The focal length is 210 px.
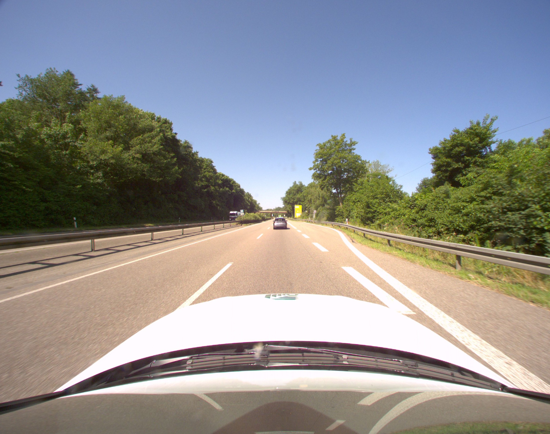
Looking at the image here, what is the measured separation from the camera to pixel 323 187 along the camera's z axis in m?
31.5

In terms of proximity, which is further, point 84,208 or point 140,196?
point 140,196

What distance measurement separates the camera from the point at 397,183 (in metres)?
15.3

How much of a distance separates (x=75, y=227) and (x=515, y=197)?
34.0m

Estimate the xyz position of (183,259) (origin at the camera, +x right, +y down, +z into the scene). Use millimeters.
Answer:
(-3551, 1615, 7665)

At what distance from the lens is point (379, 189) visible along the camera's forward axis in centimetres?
1603

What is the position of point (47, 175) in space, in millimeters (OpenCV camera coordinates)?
(-23429, -4023, 20826)

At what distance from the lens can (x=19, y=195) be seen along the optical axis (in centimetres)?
1814

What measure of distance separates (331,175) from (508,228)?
23964 mm

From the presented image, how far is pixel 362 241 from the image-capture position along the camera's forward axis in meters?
12.3

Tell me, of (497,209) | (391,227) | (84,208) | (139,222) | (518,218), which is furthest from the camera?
(139,222)

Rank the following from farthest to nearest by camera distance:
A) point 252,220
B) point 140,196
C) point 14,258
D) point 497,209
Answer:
point 252,220 → point 140,196 → point 14,258 → point 497,209

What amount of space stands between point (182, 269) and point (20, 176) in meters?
24.5

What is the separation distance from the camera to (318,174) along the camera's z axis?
2977cm

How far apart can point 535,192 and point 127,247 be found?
1512cm

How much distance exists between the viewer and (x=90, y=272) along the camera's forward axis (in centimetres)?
599

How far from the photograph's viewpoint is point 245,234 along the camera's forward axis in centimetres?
1872

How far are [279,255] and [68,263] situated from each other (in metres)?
7.13

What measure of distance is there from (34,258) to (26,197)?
18.5 metres

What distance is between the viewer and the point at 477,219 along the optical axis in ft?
23.6

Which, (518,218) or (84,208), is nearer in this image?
(518,218)

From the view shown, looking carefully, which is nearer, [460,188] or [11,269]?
[11,269]

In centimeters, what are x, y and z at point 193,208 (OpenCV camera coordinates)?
(-2513, -212, 6080)
